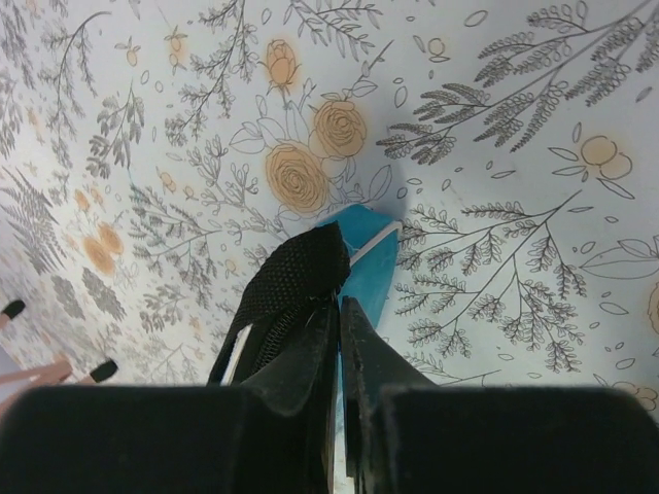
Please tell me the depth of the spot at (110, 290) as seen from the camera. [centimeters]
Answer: 43.0 cm or so.
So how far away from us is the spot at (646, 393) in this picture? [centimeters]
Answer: Somewhere near 18.1 cm.
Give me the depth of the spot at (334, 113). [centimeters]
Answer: The depth is 19.9 cm.
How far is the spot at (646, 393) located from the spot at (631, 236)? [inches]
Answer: Somewhere around 3.0 in.
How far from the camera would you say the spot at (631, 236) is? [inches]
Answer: It's 6.1 in away.
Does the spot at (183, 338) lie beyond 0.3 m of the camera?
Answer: yep
